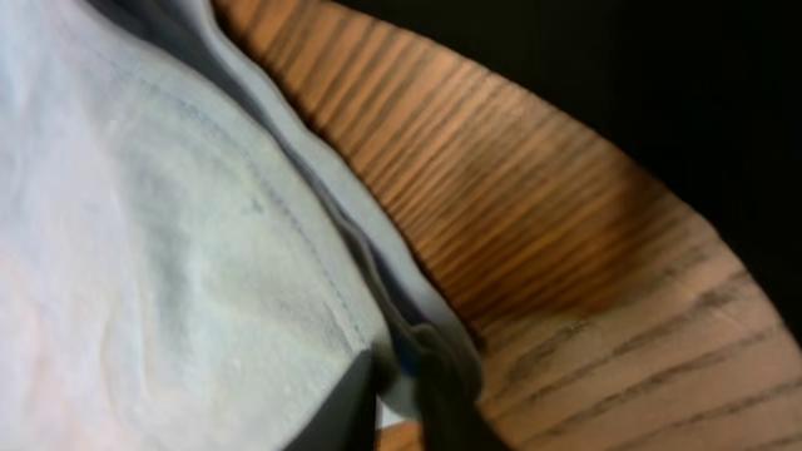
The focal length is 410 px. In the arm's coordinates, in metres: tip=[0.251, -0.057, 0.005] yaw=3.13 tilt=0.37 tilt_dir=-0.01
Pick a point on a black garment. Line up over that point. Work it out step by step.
Black garment: pixel (674, 73)
Where the gripper would land: (408, 350)
Offset right in the image ≈ 0.042 m
Offset up in the image ≈ 0.066 m
Image right, in the arm's axes = (cos(yaw), sin(yaw)) = (cos(3.13), sin(3.13)) = (-1.000, 0.012)
Image up, in the arm's axes = (-sin(yaw), cos(yaw)) = (-0.012, -1.000)
Move = offset right · image right + offset up · image up = 0.042 · (-1.000, 0.012) + 0.066 · (-0.012, -1.000) = (-0.043, -0.065) m
New position = tip + move = (0.251, -0.057) + (-0.043, -0.065) = (0.208, -0.122) m
Length of the move = √((-0.043)² + (-0.065)²) = 0.078 m
Lined up to begin with (within 0.02 m)? 0.078 ≥ 0.02, so no
